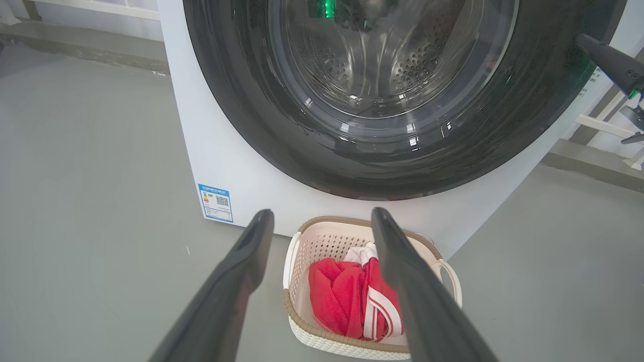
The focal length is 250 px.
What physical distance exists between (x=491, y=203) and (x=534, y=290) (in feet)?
1.443

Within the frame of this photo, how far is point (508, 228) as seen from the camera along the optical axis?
2.597ft

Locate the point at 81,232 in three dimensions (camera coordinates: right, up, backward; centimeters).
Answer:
(-50.2, -12.3, -50.0)

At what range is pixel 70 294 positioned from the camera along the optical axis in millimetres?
417

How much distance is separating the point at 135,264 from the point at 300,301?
1.113 feet

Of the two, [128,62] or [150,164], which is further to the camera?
[128,62]

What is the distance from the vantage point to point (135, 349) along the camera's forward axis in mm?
387

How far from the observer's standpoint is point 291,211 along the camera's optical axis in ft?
1.746

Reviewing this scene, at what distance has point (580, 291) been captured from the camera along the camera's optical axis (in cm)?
65.8

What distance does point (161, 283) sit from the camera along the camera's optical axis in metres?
0.465

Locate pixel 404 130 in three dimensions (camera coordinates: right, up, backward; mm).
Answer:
(135, 69, -391)

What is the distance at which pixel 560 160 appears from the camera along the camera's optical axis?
1151mm

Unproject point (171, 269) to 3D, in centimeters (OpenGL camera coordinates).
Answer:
(-29.7, -19.2, -48.8)

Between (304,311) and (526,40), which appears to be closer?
(526,40)

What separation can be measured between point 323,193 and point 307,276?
167mm

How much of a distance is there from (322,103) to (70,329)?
56.0 centimetres

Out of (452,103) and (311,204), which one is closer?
(452,103)

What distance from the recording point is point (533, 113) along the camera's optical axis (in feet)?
0.981

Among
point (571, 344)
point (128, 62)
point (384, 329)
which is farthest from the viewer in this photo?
point (128, 62)

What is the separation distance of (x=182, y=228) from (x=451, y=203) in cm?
56.3

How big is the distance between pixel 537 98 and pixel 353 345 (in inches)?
15.55

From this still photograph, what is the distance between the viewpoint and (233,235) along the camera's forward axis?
0.561 m

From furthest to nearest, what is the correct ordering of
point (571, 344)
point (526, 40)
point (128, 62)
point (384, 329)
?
point (128, 62) → point (571, 344) → point (384, 329) → point (526, 40)
